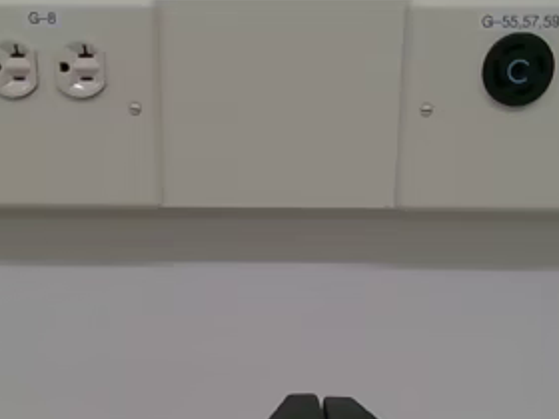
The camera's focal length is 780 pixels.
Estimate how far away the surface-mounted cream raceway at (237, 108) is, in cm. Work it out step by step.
Actual size: about 11.6 cm
Edges: (237, 208), (238, 0)
Size in the image = sqrt((238 - 237)^2 + (208 - 0)^2) = 208 px
Depth = focal length * actual size / size in the image = 780 * 11.6 / 208 = 43.5 cm
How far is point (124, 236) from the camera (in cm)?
50.5
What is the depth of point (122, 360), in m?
0.53
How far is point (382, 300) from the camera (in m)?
0.53
